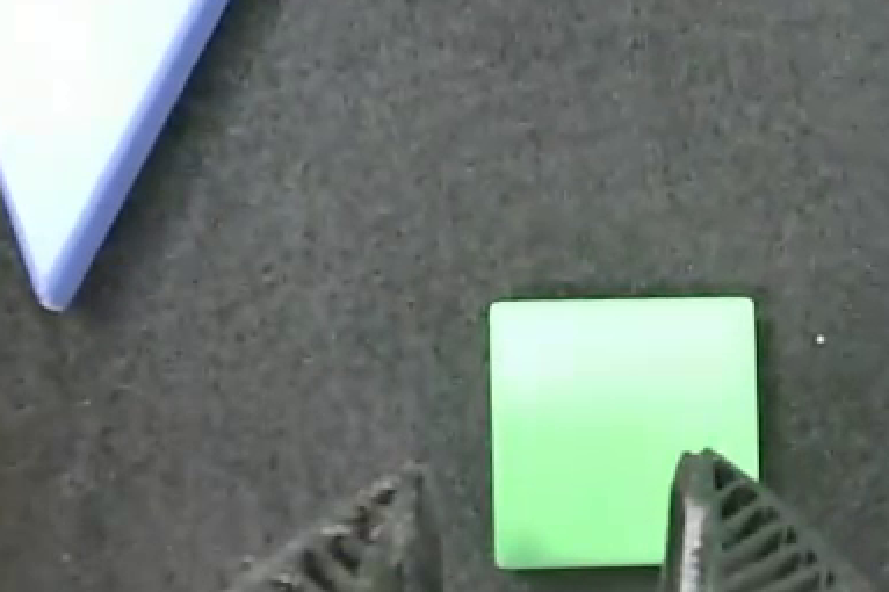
Question: To wedge a folded napkin into the gap between the green square @ <606, 386> and the purple-blue triangle @ <84, 17>, which side of the purple-blue triangle @ <84, 17> should it go against, from the camera's view: left or right?
Answer: right

Question: For a person standing opposite the camera and facing it, which side of the green square @ <606, 386> is the purple-blue triangle @ <84, 17> on from their point of view, right or left?
Answer: right

